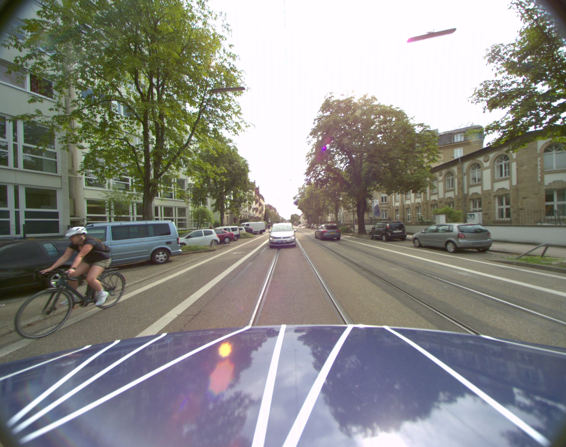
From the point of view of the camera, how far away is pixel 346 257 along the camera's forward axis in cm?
940

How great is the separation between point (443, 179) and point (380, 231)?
14505 mm

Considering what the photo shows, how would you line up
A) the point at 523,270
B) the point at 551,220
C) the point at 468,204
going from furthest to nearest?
the point at 468,204 → the point at 551,220 → the point at 523,270

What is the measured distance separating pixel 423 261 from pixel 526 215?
50.4 feet

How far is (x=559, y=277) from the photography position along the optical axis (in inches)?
225

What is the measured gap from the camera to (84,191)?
53.2 feet

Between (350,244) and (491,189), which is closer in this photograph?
(350,244)

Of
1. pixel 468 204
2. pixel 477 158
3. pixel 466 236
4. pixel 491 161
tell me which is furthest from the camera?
pixel 468 204

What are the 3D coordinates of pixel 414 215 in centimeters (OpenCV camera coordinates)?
(1939, -148, 2965)

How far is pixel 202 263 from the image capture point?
928cm

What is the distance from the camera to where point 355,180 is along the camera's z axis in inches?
890

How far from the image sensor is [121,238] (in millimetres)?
7882

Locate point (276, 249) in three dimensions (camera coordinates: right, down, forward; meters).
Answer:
(-0.50, 1.60, 13.14)

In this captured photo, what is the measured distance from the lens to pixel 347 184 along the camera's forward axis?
24601 millimetres

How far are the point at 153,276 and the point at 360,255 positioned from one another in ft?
29.2

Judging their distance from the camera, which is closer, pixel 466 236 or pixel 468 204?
pixel 466 236

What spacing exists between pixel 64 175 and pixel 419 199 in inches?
1448

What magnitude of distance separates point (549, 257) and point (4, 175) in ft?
84.7

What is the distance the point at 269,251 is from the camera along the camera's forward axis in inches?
500

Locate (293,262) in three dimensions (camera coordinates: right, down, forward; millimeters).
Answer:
(405, 1620, 8662)

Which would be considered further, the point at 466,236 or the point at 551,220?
the point at 551,220

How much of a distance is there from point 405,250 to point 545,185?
46.5 ft

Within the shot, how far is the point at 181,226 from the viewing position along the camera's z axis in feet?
89.2
